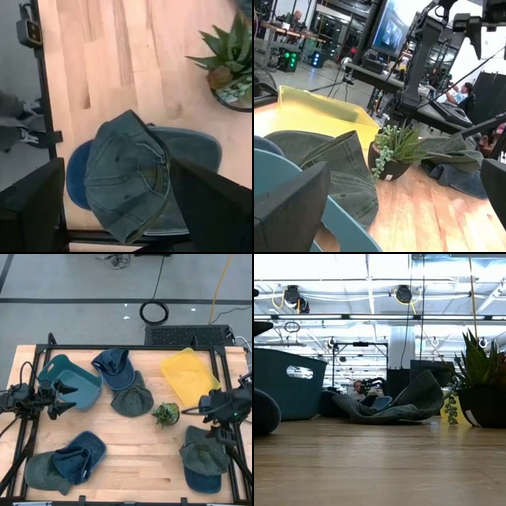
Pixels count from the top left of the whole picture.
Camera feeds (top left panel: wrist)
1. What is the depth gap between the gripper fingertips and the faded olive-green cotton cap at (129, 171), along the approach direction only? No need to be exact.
about 24 centimeters
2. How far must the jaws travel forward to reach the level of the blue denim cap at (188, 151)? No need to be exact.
about 22 centimeters
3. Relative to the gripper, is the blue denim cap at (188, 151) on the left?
no
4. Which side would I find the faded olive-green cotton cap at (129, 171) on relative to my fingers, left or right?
right
